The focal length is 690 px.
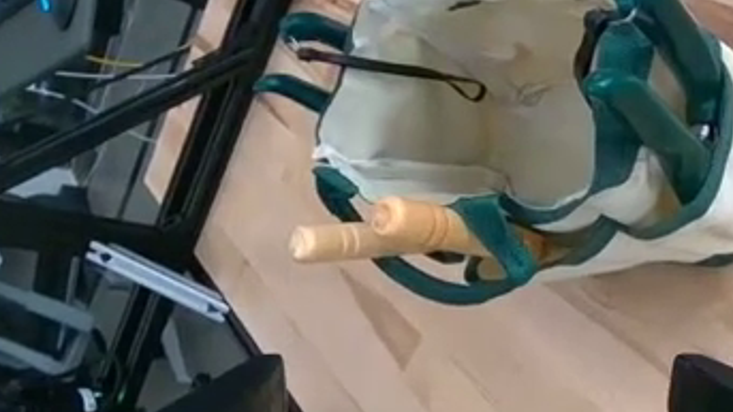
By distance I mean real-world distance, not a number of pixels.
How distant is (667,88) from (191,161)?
61.6cm

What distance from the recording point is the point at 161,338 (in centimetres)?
83.5

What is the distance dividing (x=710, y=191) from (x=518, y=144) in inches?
7.88

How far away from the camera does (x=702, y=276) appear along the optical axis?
1.130 feet

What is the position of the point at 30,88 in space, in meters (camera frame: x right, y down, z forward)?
(-0.557, -0.193, 1.222)

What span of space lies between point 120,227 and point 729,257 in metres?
0.597

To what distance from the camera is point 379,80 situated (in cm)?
37.6

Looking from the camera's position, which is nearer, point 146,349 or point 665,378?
point 665,378

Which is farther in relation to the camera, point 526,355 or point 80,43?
point 80,43

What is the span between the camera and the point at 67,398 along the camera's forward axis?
32.56 inches

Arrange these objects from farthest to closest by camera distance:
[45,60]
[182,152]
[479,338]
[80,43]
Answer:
[45,60] > [80,43] > [182,152] > [479,338]

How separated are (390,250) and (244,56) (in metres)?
0.495

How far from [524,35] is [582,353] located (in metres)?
0.182

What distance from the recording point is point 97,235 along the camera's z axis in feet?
2.380

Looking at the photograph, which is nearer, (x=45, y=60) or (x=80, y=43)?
(x=80, y=43)

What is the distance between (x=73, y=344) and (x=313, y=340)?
1.750 metres

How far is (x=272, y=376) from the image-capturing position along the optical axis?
3.82 inches

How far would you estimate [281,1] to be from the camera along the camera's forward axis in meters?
0.708

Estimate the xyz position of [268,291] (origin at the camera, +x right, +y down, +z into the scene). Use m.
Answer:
(-0.091, 0.081, 0.658)

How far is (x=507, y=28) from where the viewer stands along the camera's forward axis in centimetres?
37.2

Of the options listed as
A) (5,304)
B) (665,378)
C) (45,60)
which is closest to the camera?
(665,378)

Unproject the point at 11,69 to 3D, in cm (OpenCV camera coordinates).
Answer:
(-61.6, -23.6, 128.3)

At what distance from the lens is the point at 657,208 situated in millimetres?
266
